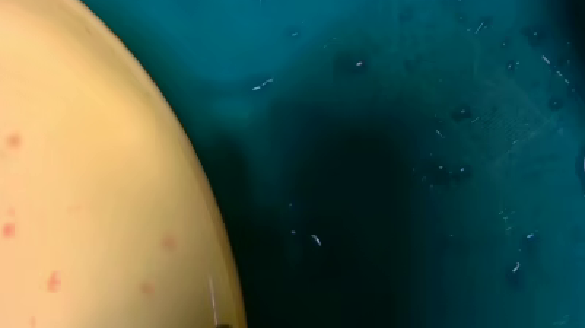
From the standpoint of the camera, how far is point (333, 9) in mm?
100

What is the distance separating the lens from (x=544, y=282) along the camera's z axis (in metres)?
0.093

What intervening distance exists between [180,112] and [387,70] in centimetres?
4.5

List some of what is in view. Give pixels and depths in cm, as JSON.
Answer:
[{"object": "tray floor", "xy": [452, 182], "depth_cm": 9.6}]

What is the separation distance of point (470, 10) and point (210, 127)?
5.7 centimetres

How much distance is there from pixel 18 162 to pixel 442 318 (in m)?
0.100

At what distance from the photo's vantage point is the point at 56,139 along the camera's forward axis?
104mm

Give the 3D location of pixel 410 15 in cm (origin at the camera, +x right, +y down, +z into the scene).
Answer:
(2.3, -2.9, 9.8)

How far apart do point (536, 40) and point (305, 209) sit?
5.4cm

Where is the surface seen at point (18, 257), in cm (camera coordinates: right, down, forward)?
(-6.6, 2.2, 10.6)

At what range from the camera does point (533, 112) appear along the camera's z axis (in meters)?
0.094

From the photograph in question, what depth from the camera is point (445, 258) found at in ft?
0.314

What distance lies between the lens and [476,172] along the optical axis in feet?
0.312

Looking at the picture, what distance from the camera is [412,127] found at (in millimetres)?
97

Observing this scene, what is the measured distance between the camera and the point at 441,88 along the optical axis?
0.096 metres
